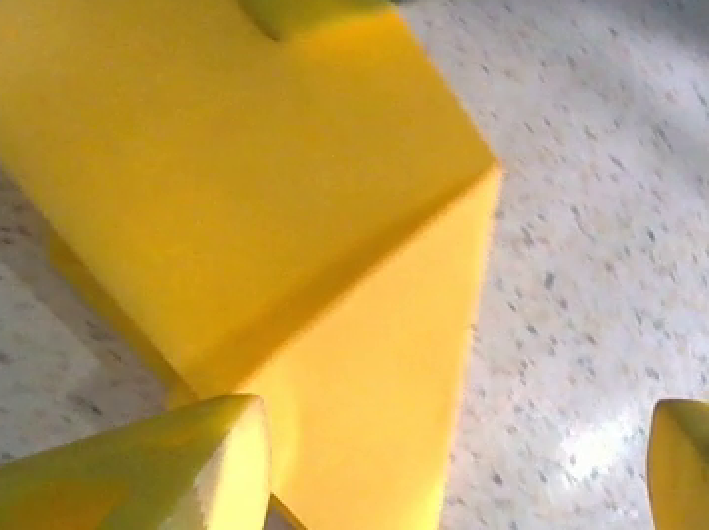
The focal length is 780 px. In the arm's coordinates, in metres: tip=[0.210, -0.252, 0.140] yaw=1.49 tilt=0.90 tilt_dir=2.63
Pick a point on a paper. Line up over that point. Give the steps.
Paper: at (209, 145)
Where the gripper would land: (231, 423)
Error right in the image ≈ -0.019 m
Error up in the image ≈ 0.062 m
Image right, in the arm's axes = (cos(yaw), sin(yaw)) = (cos(1.49), sin(1.49)) = (0.081, 0.997)
Image up, in the arm's axes = (-sin(yaw), cos(yaw)) = (-0.997, 0.081)
Move = error right * image right + error up * image up = -0.019 * (0.081, 0.997) + 0.062 * (-0.997, 0.081) = (-0.063, -0.014) m
Goal = tip + move = (0.210, -0.252) + (-0.063, -0.014) = (0.147, -0.266) m
Length of the move = sqrt((-0.063)^2 + (-0.014)^2) = 0.065 m
Lined up before the move (within 0.02 m)? 0.065 >= 0.02, so no
